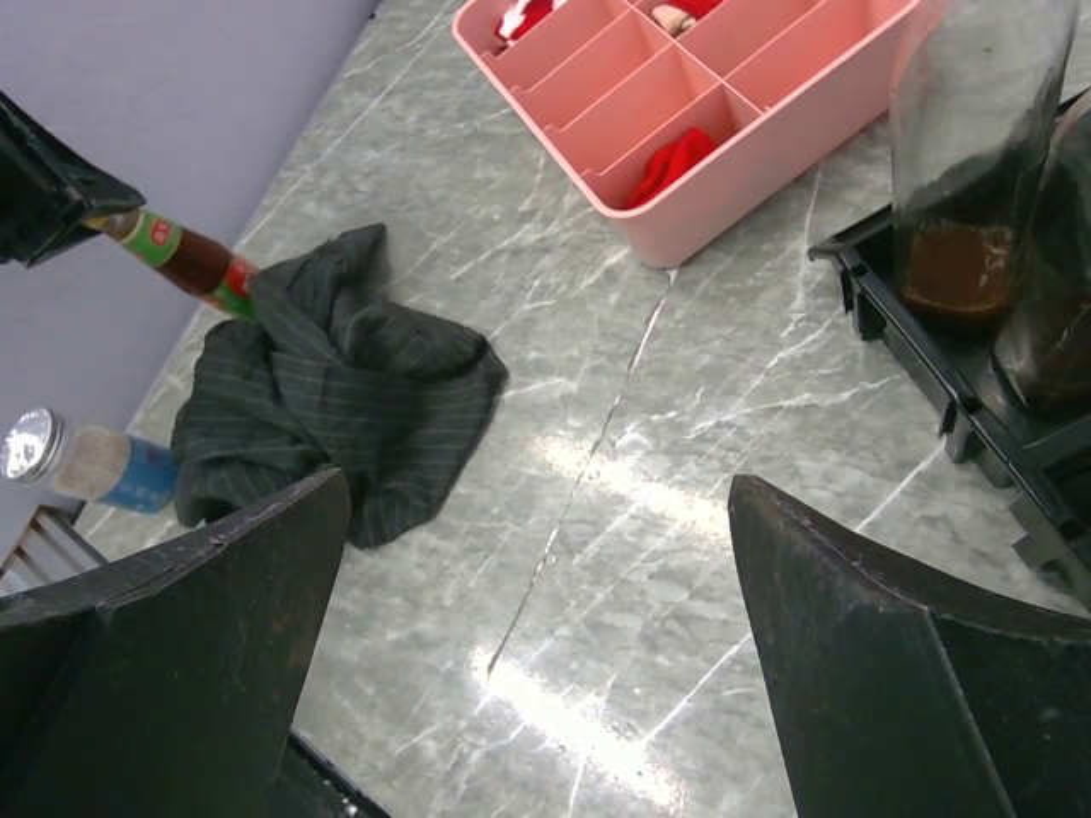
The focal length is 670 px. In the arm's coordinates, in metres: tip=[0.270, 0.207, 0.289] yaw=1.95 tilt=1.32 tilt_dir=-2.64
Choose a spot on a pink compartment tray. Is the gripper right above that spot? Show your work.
Pink compartment tray: at (781, 46)
Spot straight below the gripper: (762, 621)
Error right in the picture ~ 0.066 m
Error up in the picture ~ 0.357 m
Picture right, in the arm's axes = (cos(yaw), sin(yaw)) = (cos(1.95), sin(1.95)) = (-0.370, 0.929)
Picture up, in the arm's axes = (-sin(yaw), cos(yaw)) = (-0.929, -0.370)
Move = error right * picture right + error up * picture up = 0.066 * (-0.370, 0.929) + 0.357 * (-0.929, -0.370) = (-0.356, -0.071) m
New position = tip + move = (0.270, 0.207) + (-0.356, -0.071) = (-0.086, 0.136) m
Length of the move = sqrt((-0.356)**2 + (-0.071)**2) = 0.363 m
Lined up (within 0.02 m)? 0.363 >= 0.02, so no
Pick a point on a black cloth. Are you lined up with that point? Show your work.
Black cloth: at (365, 384)
Spot straight below the gripper: (762, 621)
Error right in the picture ~ -0.233 m
Error up in the picture ~ 0.156 m
Picture right, in the arm's axes = (cos(yaw), sin(yaw)) = (cos(1.95), sin(1.95)) = (-0.370, 0.929)
Picture up, in the arm's axes = (-sin(yaw), cos(yaw)) = (-0.929, -0.370)
Move = error right * picture right + error up * picture up = -0.233 * (-0.370, 0.929) + 0.156 * (-0.929, -0.370) = (-0.059, -0.274) m
New position = tip + move = (0.270, 0.207) + (-0.059, -0.274) = (0.211, -0.067) m
Length of the move = sqrt((-0.059)**2 + (-0.274)**2) = 0.280 m
Lined up (within 0.02 m)? 0.280 >= 0.02, so no
